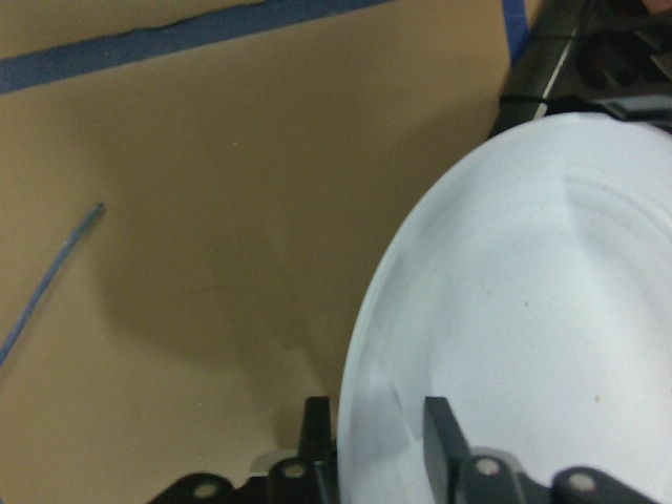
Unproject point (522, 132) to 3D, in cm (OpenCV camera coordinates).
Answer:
(5.6, -3.7, 14.9)

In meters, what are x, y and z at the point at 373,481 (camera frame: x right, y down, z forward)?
(0.010, 0.067, 0.143)

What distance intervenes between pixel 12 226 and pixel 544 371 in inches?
7.44

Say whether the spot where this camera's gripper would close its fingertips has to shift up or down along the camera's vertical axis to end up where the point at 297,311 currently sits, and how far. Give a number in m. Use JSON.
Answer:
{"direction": "up", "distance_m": 0.035}

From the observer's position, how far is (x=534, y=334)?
0.176 meters

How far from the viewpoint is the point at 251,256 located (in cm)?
17.8

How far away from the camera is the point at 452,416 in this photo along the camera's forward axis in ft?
0.469

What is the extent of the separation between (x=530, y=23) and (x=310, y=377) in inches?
6.37

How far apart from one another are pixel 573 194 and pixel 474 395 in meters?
0.080

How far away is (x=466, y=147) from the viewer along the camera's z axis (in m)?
0.192

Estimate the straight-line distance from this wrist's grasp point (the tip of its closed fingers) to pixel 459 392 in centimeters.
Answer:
3.1

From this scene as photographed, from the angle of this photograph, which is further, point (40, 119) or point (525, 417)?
point (525, 417)

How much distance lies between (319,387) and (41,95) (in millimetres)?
141

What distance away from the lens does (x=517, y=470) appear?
13.0cm

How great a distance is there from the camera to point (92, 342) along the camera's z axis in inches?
6.69

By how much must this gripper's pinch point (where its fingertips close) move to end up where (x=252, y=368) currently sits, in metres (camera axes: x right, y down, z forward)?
(-0.045, -0.014, 0.026)

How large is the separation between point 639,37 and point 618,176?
0.150 feet

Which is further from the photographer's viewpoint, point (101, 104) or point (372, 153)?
point (372, 153)

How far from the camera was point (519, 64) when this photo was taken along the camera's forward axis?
0.603 ft

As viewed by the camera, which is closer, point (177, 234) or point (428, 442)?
point (428, 442)

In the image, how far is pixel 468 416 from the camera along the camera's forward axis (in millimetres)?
166

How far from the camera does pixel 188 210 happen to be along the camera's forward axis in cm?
17.0

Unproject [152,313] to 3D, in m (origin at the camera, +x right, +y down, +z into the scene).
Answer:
(-0.066, 0.021, 0.173)

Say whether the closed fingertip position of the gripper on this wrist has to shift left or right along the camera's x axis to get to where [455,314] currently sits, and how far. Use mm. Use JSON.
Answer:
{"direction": "right", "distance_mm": 26}

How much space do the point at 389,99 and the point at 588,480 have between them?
5.31 inches
